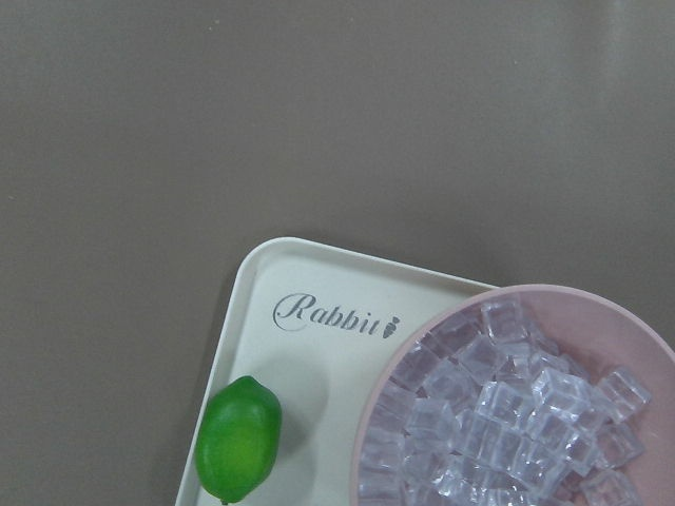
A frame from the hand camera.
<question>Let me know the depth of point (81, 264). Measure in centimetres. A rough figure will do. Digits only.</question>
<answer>32</answer>
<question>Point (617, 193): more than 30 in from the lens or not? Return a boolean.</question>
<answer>false</answer>
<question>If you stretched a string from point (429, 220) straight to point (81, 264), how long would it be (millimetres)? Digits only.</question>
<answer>241</answer>
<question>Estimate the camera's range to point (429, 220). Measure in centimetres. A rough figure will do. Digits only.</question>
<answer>36</answer>
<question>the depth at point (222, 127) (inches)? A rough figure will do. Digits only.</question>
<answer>14</answer>
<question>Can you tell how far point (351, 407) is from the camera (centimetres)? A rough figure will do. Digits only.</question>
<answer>34</answer>
